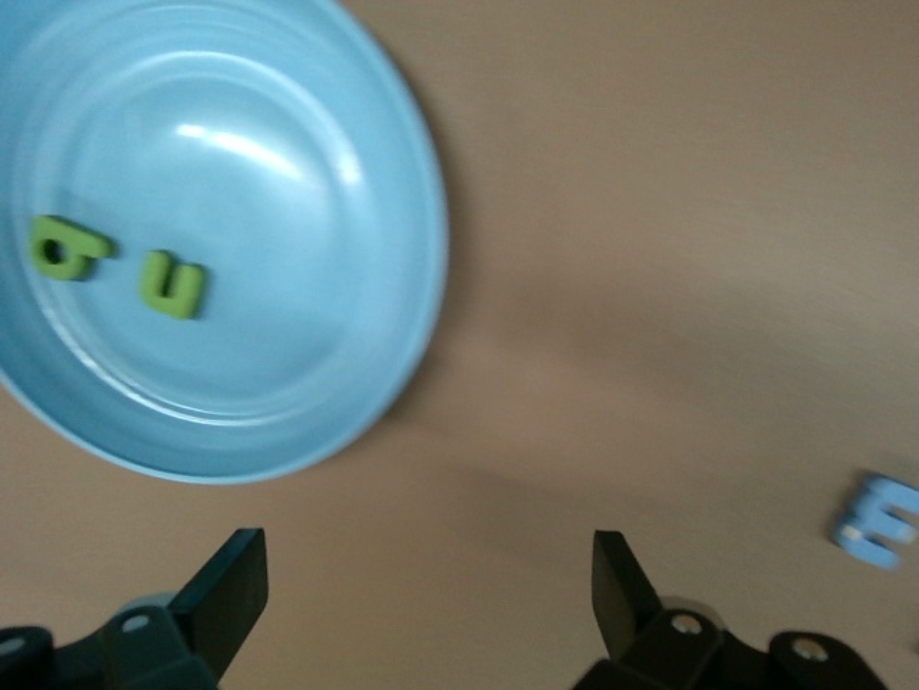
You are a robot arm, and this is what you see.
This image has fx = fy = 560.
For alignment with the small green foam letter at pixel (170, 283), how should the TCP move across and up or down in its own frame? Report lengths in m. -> Go 0.112 metres to the left and 0.084 metres up.
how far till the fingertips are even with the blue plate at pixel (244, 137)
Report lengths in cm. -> 6.4 centimetres more.
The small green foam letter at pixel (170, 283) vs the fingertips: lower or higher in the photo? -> The small green foam letter at pixel (170, 283) is higher in the photo.
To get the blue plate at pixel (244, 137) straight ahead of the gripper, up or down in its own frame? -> In the gripper frame, pointing straight at the blue plate at pixel (244, 137) requires the gripper to move up.
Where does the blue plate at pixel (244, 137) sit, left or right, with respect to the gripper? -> Pretty sure it's left.
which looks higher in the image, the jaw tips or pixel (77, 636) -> The jaw tips are higher in the image.
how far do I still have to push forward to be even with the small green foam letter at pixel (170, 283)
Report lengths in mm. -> About 73 millimetres.
